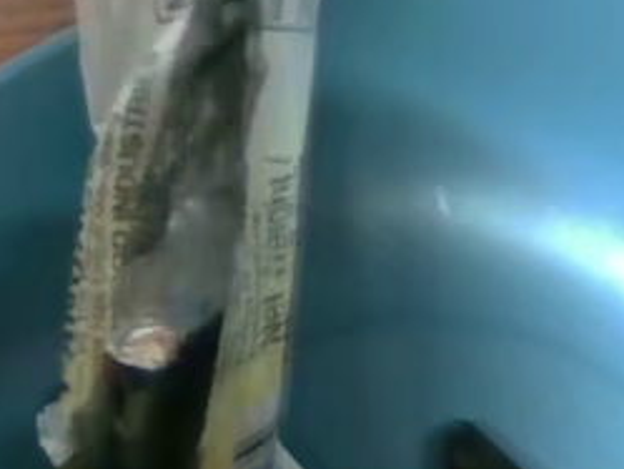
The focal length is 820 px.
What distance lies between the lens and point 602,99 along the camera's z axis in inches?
4.61

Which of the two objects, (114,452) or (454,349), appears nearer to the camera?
(114,452)

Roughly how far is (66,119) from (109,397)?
0.132ft

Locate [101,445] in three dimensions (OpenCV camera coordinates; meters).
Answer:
(-0.019, 0.019, 0.074)

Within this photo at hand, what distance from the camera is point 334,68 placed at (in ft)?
0.373

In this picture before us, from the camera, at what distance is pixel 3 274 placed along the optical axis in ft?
0.344

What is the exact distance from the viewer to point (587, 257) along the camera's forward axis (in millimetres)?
133

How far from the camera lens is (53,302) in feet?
0.365

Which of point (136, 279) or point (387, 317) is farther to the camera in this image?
point (387, 317)

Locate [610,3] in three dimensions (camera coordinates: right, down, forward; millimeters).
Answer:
(39, -30, 107)

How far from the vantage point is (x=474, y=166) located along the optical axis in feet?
0.418

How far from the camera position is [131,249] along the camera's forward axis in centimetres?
7.2

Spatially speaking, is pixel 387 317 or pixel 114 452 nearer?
pixel 114 452

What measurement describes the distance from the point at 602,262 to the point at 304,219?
0.048 meters

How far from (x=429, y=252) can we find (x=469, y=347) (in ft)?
0.056

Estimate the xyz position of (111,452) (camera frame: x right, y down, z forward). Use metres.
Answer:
(-0.018, 0.020, 0.074)

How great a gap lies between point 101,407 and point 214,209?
2.0cm

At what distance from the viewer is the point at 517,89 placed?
11.7 centimetres

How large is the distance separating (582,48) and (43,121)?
7.2 centimetres

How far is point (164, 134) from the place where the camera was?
71mm
